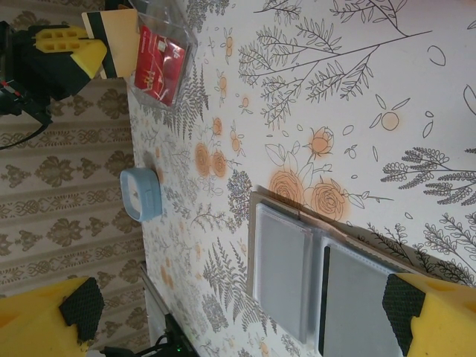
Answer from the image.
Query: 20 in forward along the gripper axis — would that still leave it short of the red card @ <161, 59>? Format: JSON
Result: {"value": false}
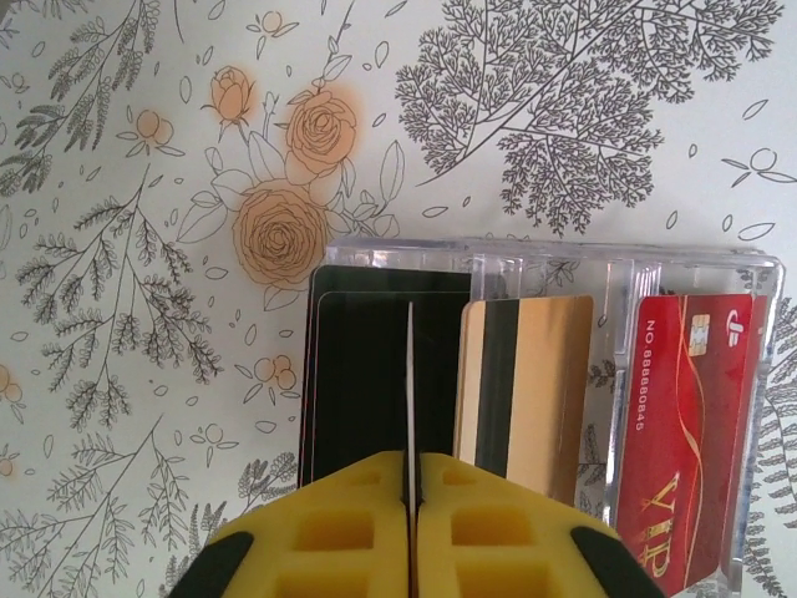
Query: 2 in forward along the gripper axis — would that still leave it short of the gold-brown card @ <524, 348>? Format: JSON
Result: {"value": false}
